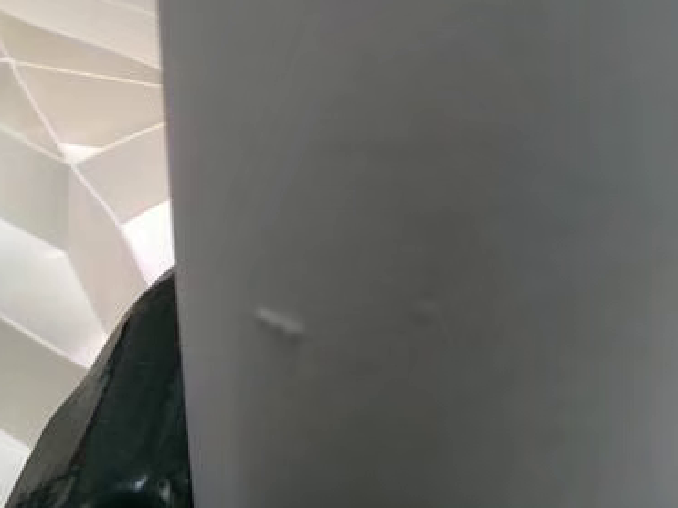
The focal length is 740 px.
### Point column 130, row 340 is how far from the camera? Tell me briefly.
2.7 in from the camera.

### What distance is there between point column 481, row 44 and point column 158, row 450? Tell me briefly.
1.6 in or so.

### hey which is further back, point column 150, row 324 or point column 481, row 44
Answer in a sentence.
Point column 150, row 324 is farther.

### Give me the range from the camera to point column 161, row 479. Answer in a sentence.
Its depth is about 2.3 in.

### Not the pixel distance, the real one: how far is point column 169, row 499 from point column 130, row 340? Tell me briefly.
Estimated: 0.6 in.

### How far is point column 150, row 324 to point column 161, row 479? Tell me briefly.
Best guess: 0.6 in.

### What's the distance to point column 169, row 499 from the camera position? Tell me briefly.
Close to 2.3 in.

